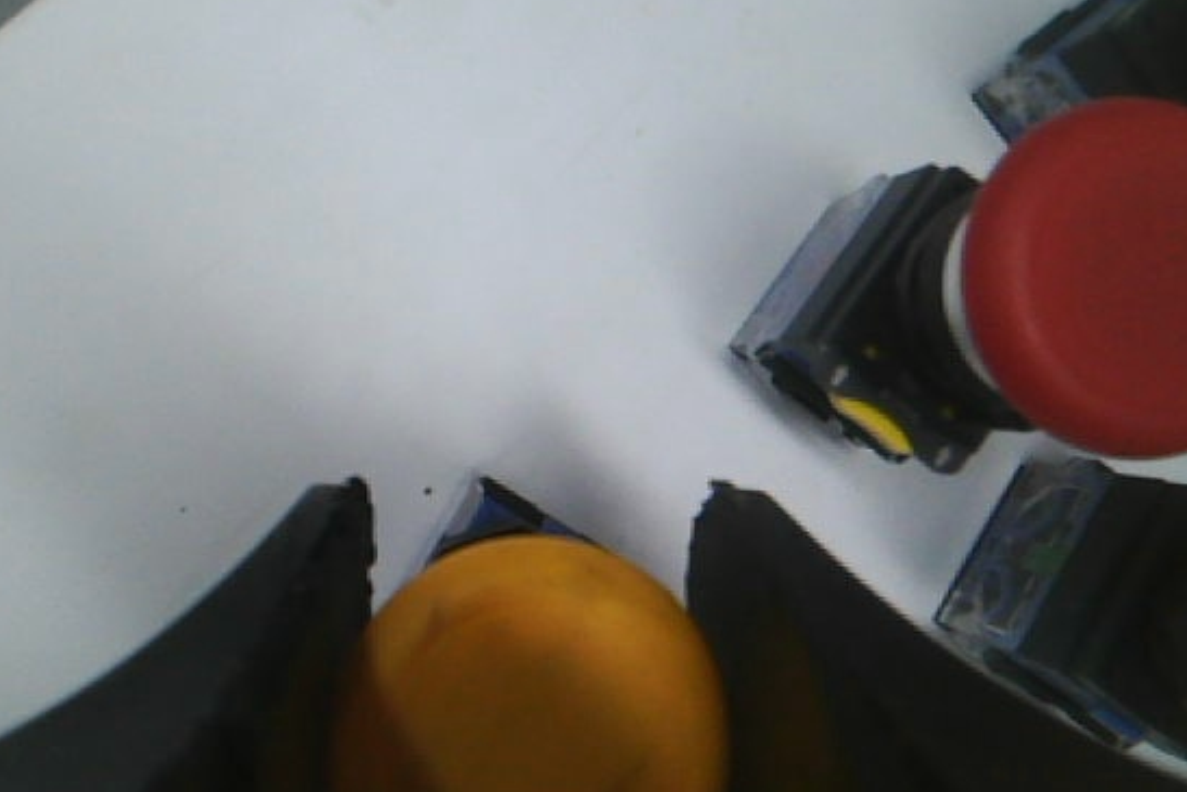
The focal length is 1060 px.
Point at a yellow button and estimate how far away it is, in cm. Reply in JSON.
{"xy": [532, 714], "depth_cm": 9.6}
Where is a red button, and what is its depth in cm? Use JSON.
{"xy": [1107, 267], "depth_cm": 11.0}
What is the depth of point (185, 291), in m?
0.17
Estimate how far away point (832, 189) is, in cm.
18.7
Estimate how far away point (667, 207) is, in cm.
18.3
